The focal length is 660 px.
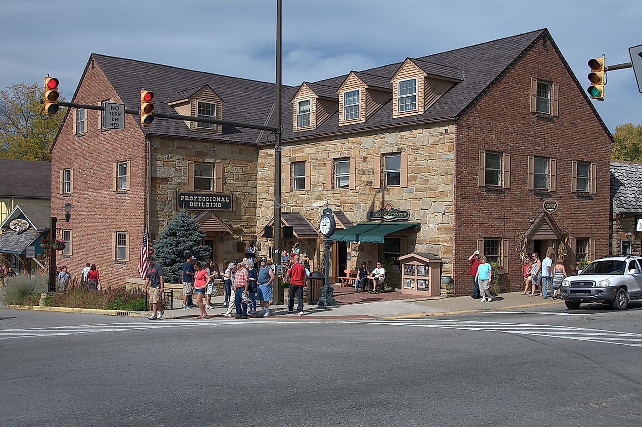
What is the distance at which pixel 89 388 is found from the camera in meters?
9.16

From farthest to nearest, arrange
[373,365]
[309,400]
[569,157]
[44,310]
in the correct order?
[569,157] > [44,310] > [373,365] > [309,400]

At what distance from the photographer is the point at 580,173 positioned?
97.0 ft

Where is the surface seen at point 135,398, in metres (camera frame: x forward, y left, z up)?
(8.62, 2.43, -2.42)

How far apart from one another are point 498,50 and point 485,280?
34.3 feet

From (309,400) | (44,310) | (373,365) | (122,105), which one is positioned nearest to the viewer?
(309,400)

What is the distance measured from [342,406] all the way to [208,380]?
8.03 ft

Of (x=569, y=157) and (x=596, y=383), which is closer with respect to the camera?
(x=596, y=383)

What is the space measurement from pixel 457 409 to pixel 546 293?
60.3ft

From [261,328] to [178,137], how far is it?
15.4 m

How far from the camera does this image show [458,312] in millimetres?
21438

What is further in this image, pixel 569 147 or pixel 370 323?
pixel 569 147

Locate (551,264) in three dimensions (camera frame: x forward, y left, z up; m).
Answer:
(25.33, -8.84, -1.96)

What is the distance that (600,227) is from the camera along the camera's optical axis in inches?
1190

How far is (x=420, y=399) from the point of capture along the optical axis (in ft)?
28.0

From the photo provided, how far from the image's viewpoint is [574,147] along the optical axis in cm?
2909

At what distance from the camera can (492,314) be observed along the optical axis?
67.6 feet

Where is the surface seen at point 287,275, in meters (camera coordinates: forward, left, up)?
(23.80, 1.21, -2.24)

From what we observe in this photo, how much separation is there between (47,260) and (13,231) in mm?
5339

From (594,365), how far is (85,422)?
8.04m

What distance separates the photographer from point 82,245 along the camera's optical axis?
110 ft

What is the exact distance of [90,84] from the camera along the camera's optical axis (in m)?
32.6

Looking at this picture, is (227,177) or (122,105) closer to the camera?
(122,105)
